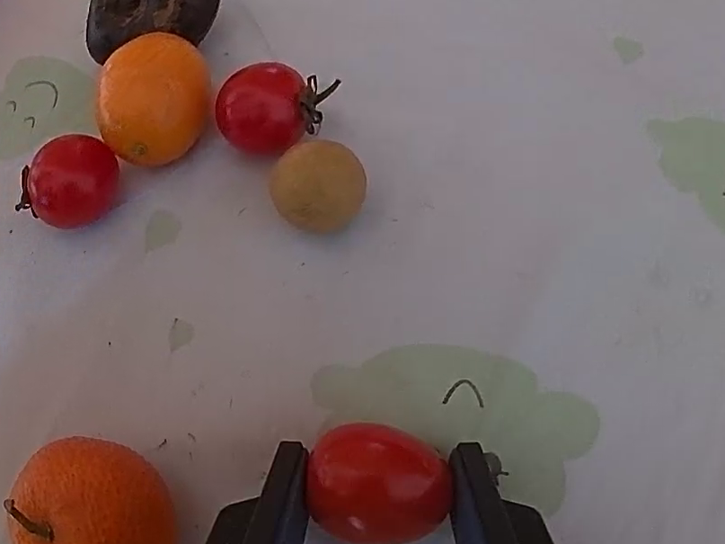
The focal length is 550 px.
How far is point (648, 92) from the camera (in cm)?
15.0
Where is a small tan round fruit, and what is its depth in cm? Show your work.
Pixel: (316, 180)
Endpoints: (285, 219), (353, 152)
Size in the image = √((353 - 285)² + (219 - 152)²) = 95 px
Actual size ≈ 2.3 cm
Depth = focal length · actual size / size in the image = 550 · 2.3 / 95 = 13.3 cm
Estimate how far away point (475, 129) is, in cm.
14.8
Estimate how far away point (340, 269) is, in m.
0.138
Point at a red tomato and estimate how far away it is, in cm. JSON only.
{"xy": [376, 485], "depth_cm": 10.4}
